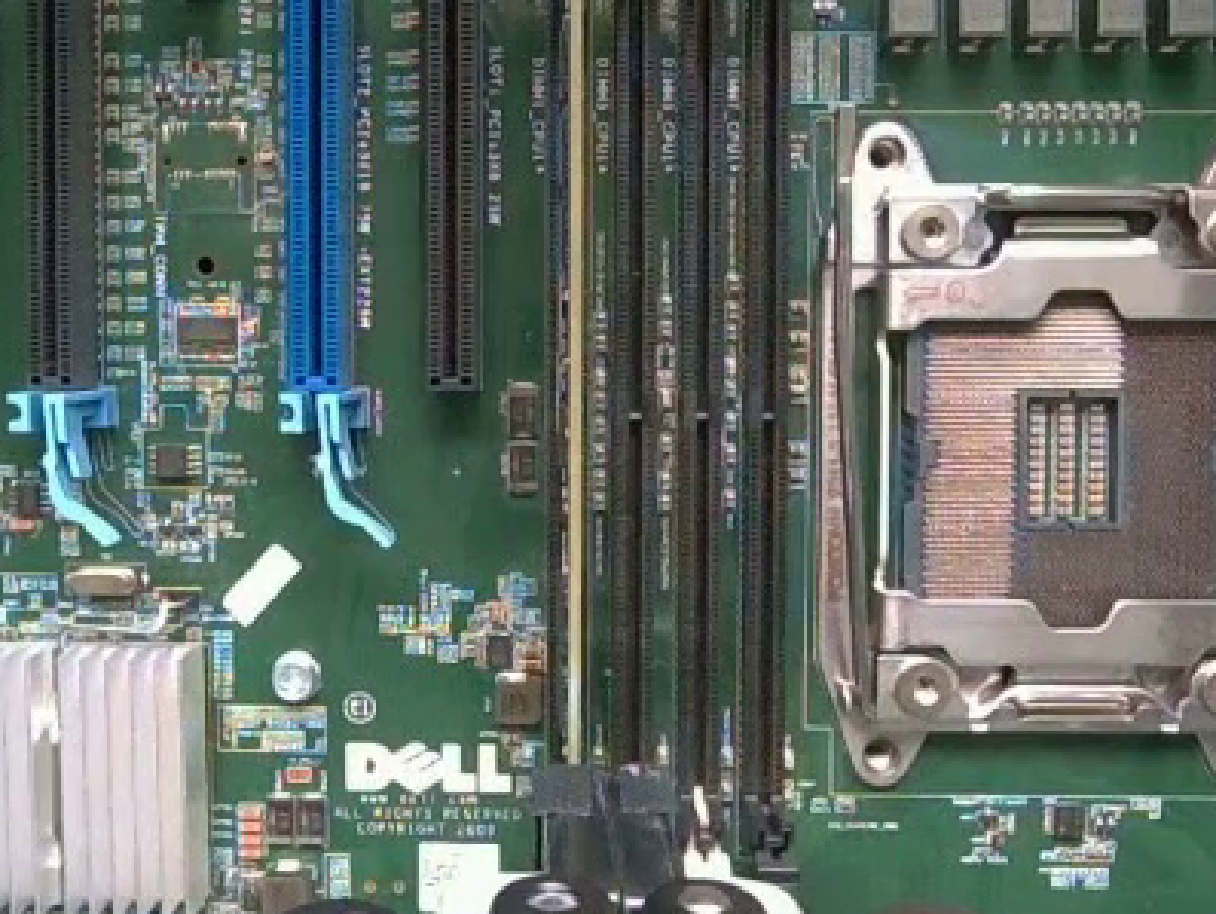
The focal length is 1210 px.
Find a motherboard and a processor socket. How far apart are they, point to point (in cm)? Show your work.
Motherboard: at (459, 655), depth ≈ 19.1 cm
Processor socket: at (1064, 447), depth ≈ 18.5 cm
Offset in the image plane ≈ 9.9 cm
Depth offset = 19.1 - 18.5 = 0.6 cm
Straight-line distance = sqrt(offset in the image plane^2 + depth offset^2) = sqrt(9.9^2 + 0.6^2) = 9.9 cm
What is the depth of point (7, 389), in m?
0.193
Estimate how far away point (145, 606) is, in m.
0.193
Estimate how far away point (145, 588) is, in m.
0.193
